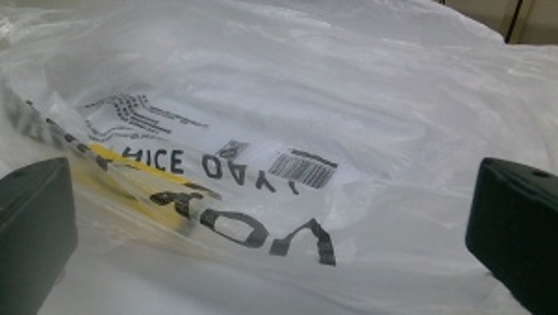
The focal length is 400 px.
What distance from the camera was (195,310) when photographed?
163 mm

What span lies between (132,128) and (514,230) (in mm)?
236

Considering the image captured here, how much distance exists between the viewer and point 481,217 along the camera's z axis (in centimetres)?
9.0

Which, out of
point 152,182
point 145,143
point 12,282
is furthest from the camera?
point 145,143

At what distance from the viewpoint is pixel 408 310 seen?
0.551 ft

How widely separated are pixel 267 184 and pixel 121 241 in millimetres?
77

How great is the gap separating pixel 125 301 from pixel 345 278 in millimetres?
94

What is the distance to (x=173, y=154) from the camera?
0.751 feet

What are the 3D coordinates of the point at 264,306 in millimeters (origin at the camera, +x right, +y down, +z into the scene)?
(-7, 61, 166)

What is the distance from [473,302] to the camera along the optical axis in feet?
0.57

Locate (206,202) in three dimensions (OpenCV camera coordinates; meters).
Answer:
(-0.029, 0.018, 0.160)

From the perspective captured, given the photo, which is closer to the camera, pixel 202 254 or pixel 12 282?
pixel 12 282

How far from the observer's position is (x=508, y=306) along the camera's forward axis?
0.563 ft

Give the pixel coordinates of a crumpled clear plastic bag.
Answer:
(304, 89)

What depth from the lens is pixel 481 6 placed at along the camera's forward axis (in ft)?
4.68

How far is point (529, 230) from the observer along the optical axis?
7.9cm

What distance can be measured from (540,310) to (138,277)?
148 millimetres

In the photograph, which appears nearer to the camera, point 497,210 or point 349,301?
point 497,210
